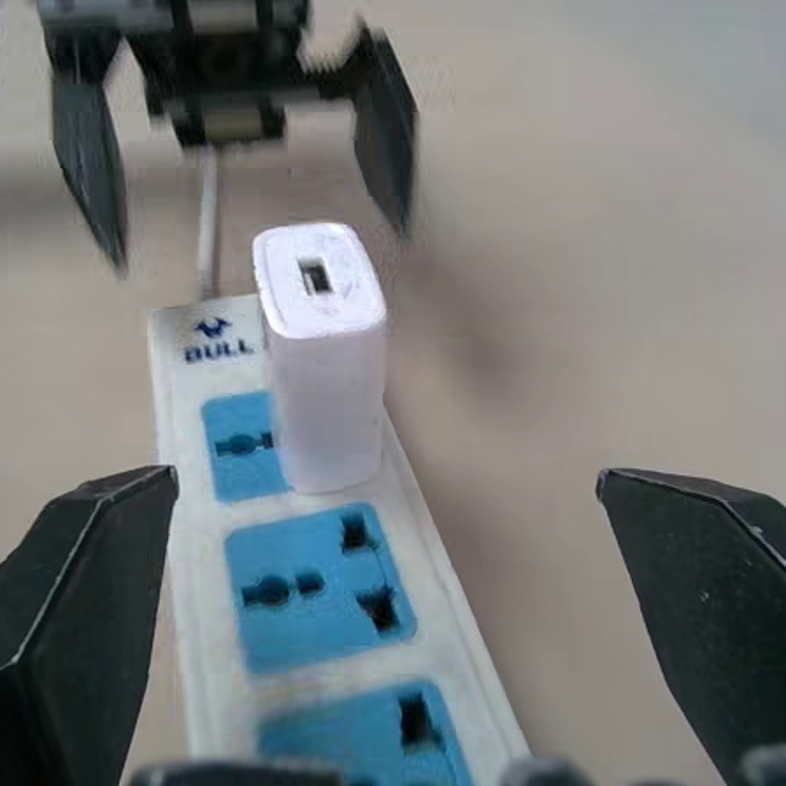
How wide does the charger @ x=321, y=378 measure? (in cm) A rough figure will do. 2 centimeters
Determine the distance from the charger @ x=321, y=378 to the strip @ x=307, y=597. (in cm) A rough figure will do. 5 centimeters
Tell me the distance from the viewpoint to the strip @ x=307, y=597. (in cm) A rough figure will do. 14 centimeters
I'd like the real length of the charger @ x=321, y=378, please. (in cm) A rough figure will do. 6 centimeters
